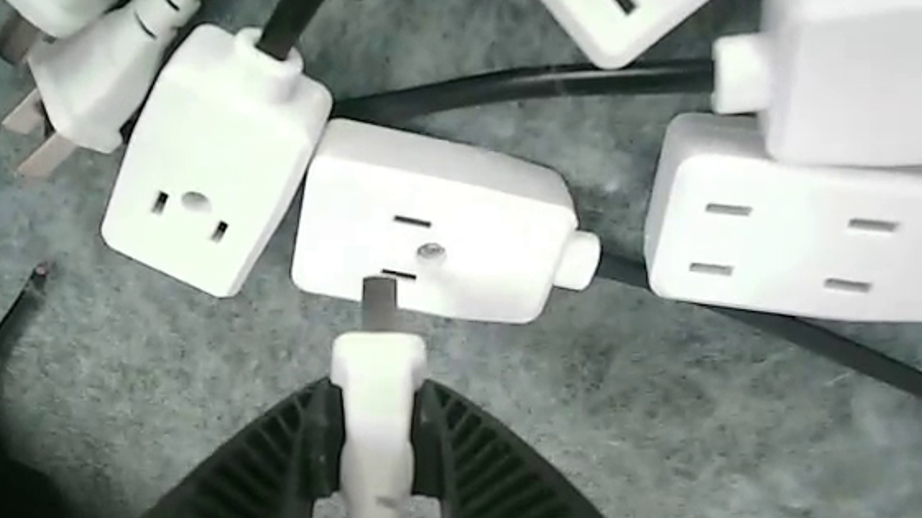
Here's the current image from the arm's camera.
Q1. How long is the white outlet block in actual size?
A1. The real-world length of the white outlet block comes to approximately 59 millimeters.

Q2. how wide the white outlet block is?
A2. The width of the white outlet block is 35 millimeters.

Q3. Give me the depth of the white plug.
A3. The depth of the white plug is 122 millimeters.

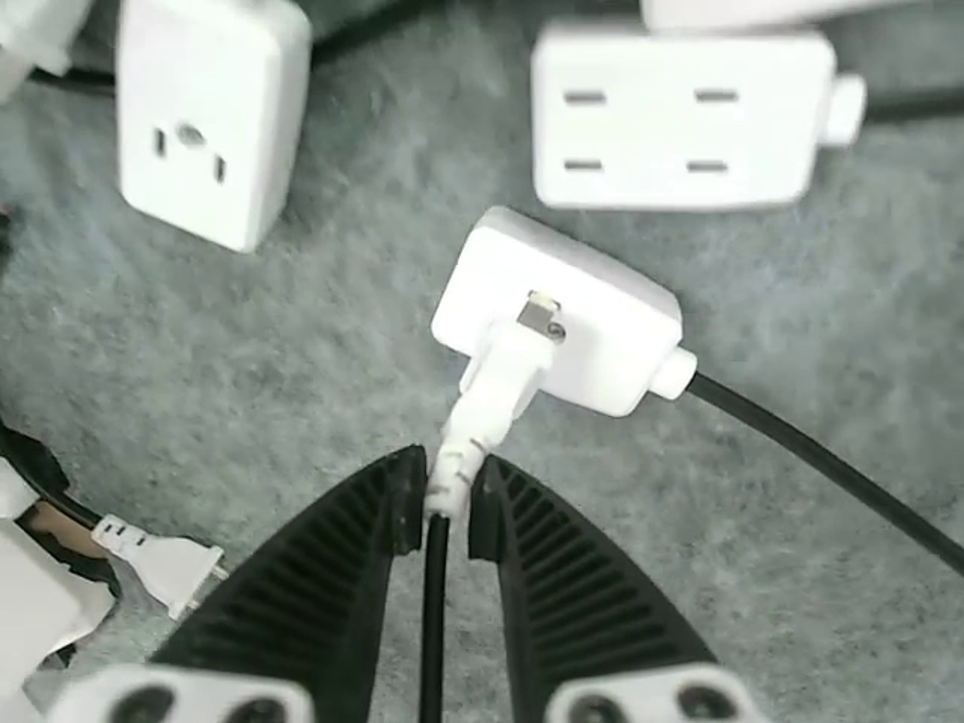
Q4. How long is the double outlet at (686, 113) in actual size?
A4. The real-world length of the double outlet at (686, 113) comes to approximately 63 millimeters.

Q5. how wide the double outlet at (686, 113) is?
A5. The width of the double outlet at (686, 113) is 32 millimeters.

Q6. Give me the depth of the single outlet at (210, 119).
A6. The depth of the single outlet at (210, 119) is 135 millimeters.

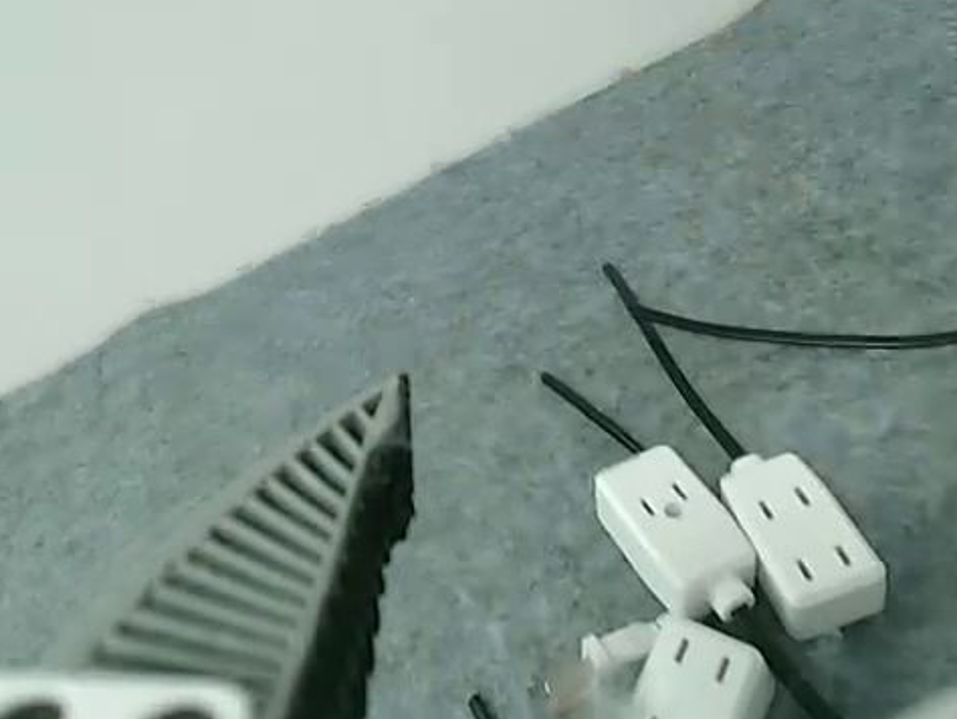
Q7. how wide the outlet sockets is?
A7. The width of the outlet sockets is 47 millimeters.

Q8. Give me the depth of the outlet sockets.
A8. The depth of the outlet sockets is 273 millimeters.

